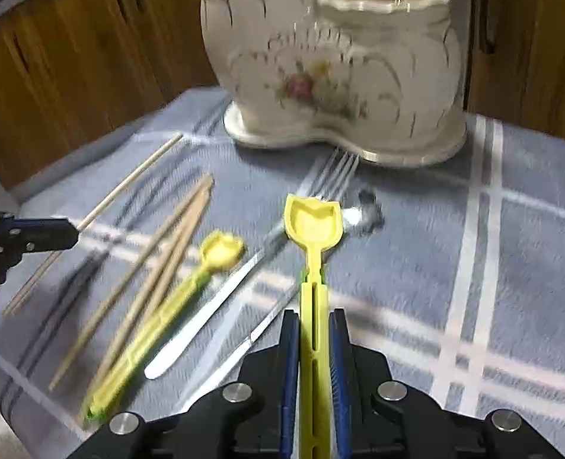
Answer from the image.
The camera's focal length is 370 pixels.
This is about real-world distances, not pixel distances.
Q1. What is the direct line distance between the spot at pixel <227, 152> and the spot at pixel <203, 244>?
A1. about 10.0 cm

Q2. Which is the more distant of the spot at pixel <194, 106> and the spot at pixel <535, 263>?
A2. the spot at pixel <194, 106>

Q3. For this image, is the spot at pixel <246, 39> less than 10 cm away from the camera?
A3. no

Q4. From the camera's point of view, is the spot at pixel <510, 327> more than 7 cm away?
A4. yes

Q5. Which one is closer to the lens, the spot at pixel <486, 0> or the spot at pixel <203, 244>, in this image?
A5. the spot at pixel <203, 244>

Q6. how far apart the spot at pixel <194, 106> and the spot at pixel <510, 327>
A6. about 34.3 cm

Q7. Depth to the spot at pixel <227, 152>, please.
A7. about 29.4 cm

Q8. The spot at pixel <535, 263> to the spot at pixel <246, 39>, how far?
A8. about 21.4 cm

